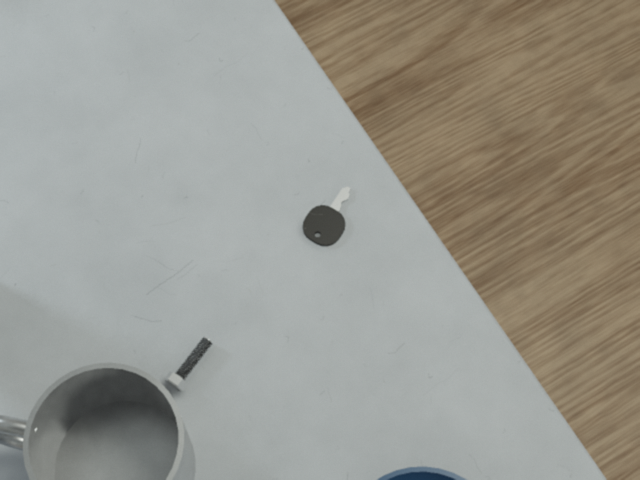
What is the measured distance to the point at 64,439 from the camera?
0.737 metres

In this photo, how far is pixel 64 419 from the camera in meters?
0.719

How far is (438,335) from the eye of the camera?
0.769 meters

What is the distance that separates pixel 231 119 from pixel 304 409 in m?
0.205

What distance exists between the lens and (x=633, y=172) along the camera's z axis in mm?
1524

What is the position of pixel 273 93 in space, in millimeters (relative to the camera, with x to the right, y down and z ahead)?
(-32, -100, 829)

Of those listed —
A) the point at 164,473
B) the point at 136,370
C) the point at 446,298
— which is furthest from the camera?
the point at 446,298

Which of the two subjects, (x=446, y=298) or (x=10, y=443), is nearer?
(x=10, y=443)

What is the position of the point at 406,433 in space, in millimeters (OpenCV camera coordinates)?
(53, 119, 746)

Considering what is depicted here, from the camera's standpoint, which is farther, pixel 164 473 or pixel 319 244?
pixel 319 244

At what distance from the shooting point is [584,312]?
4.776ft

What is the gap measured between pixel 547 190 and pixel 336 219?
77.1cm

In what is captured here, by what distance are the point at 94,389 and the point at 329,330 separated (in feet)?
0.501

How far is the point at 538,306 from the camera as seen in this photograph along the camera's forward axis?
4.782 ft

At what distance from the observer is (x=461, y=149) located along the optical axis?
153.1cm

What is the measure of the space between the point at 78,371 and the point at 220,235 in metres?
0.156

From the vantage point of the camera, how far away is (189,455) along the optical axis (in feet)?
2.276
